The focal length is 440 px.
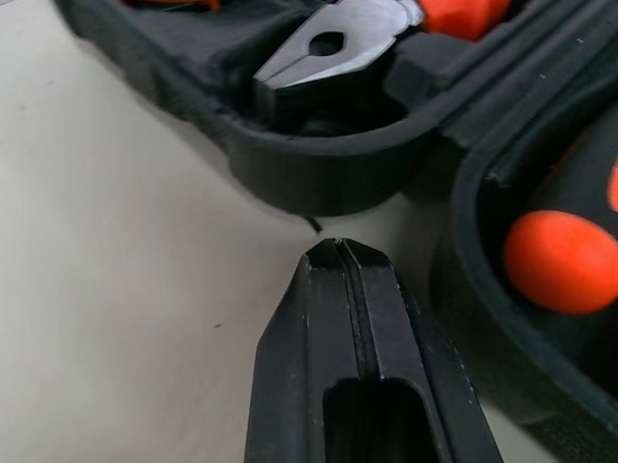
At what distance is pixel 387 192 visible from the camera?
0.307 ft

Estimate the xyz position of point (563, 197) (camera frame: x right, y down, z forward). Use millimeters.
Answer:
(46, -6, 80)

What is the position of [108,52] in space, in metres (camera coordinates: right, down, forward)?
(-0.053, -0.047, 0.115)

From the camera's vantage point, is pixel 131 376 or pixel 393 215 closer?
pixel 131 376

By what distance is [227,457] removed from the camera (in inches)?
2.96

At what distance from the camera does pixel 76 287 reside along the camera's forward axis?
0.091 meters

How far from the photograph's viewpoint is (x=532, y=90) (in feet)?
0.287

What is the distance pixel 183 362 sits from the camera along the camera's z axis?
8.4cm

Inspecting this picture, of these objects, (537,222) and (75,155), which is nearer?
(537,222)

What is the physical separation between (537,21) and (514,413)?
84 millimetres

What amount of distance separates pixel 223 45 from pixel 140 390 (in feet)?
0.237

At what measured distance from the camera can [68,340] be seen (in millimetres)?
85

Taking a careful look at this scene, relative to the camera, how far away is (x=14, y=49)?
12.9 cm

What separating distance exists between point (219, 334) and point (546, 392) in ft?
0.187

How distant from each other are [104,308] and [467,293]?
0.069 metres

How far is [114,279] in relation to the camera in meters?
0.092

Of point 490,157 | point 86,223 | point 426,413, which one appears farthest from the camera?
point 86,223

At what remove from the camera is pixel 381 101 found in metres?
0.103

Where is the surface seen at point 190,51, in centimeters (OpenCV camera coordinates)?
(-2.5, -3.8, 9.2)

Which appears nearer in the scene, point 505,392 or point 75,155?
point 505,392

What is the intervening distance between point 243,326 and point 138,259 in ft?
0.089

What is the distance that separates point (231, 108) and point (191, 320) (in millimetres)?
44

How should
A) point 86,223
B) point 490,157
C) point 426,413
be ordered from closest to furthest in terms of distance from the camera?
1. point 426,413
2. point 490,157
3. point 86,223
